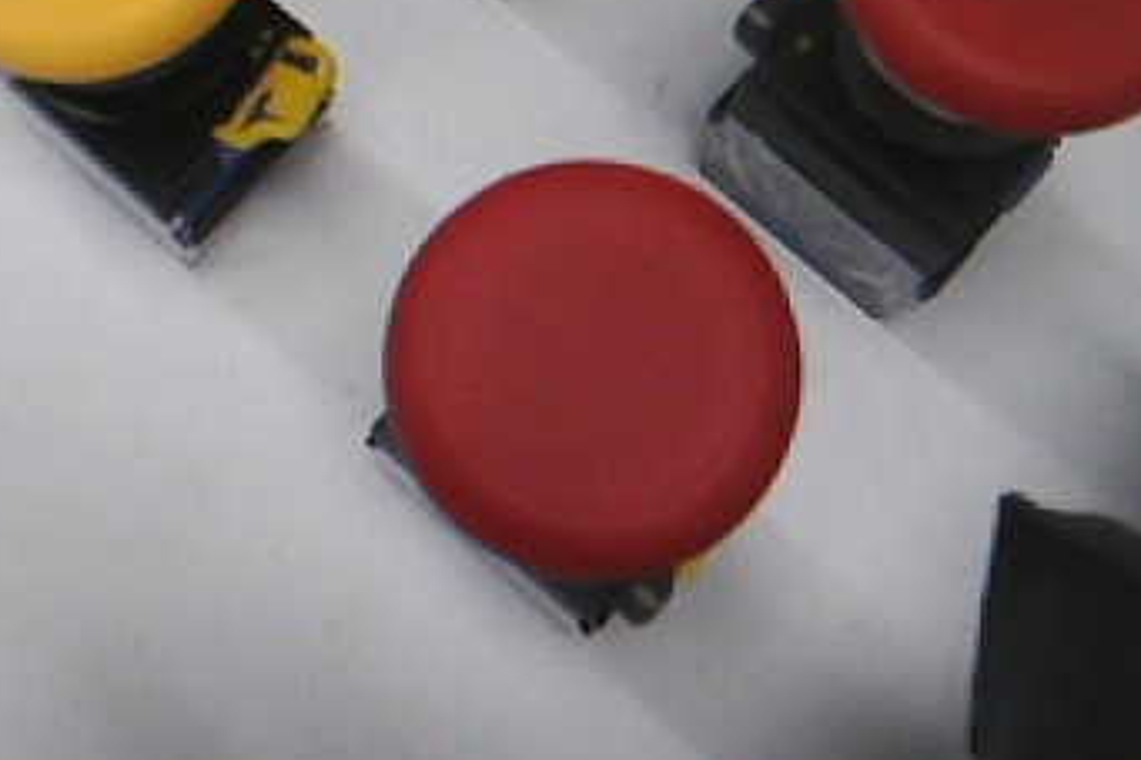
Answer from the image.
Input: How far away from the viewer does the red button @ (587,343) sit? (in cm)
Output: 14.9 cm.
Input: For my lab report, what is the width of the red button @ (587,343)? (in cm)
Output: Somewhere near 3.8 cm.
